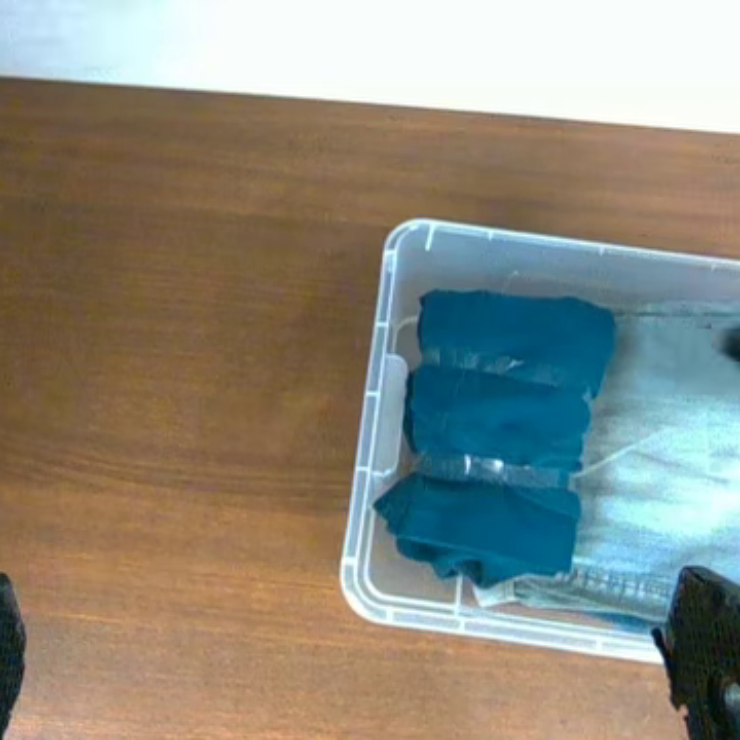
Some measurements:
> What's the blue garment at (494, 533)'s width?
Approx. 6.4cm
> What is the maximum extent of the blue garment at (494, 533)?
Approx. 12.3cm
